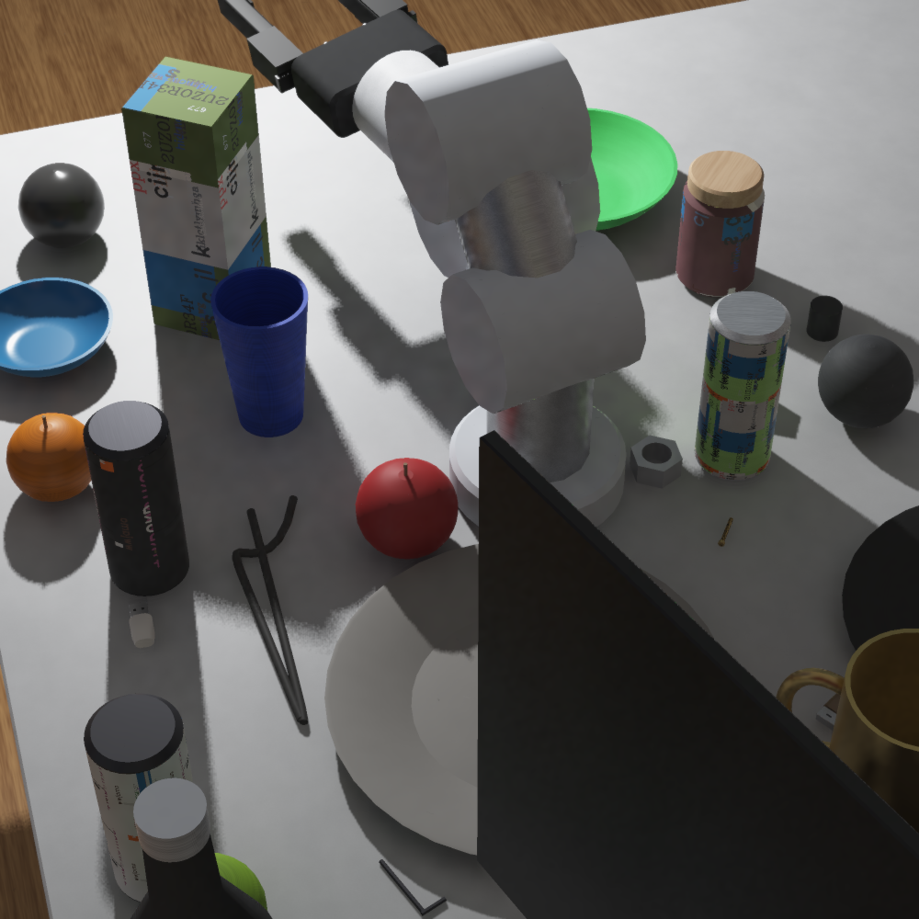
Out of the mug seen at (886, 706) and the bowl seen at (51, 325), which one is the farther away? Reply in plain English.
The bowl sits farther back.
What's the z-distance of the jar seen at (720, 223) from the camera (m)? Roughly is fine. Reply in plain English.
The jar seen at (720, 223) sits about 1.4 m away.
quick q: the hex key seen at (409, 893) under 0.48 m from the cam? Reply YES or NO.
NO
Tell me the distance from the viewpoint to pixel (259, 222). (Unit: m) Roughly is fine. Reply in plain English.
About 1.4 m from the camera.
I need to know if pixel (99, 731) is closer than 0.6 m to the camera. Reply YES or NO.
NO
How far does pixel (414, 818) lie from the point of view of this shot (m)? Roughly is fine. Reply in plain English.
Looks like 1.1 m.
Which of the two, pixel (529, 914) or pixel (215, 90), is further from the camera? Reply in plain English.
Pixel (215, 90) lies farther out.
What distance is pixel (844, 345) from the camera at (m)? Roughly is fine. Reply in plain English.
Depth: 1.4 m.
